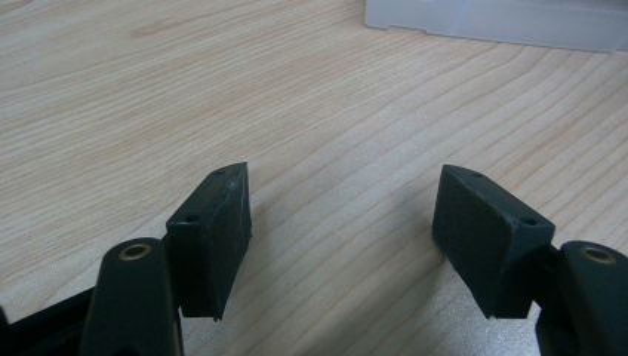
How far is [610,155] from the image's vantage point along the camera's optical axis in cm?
12.1

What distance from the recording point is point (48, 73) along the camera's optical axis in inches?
5.59

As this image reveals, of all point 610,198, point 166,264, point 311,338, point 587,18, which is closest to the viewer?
point 166,264

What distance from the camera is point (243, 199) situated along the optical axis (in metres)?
0.088

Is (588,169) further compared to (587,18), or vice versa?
(587,18)

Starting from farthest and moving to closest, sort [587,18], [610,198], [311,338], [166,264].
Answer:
[587,18] > [610,198] > [311,338] > [166,264]

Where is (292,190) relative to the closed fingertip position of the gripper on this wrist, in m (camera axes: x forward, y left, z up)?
(0.002, 0.017, 0.003)

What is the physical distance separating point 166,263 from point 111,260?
1.1cm

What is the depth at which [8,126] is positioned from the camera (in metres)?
0.128

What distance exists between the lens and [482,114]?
0.131 meters

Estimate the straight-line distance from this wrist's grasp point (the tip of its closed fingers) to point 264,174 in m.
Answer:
0.030

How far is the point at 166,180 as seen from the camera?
117mm

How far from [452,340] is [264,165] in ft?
0.271

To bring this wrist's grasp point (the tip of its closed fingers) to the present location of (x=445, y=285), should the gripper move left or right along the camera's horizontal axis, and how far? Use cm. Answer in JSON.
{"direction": "right", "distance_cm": 3.1}

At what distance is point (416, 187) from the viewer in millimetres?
115

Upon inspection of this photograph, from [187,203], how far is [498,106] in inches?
4.98

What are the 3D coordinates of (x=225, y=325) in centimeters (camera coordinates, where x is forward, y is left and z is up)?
(9.4, 2.6, -4.3)

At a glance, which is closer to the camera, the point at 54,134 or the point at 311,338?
the point at 311,338

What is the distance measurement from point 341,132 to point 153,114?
0.077m

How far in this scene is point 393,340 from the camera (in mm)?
92

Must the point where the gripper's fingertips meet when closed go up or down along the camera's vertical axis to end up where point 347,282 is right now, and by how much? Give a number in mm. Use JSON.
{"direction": "down", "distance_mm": 25}

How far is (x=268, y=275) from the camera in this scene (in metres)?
0.101

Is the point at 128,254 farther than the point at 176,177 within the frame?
No

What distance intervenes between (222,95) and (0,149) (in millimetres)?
87

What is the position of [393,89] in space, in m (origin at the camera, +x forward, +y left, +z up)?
(0.137, -0.034, 0.038)

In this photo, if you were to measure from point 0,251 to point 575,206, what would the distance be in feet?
0.638

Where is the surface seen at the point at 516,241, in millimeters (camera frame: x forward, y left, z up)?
(63, -40, -12)
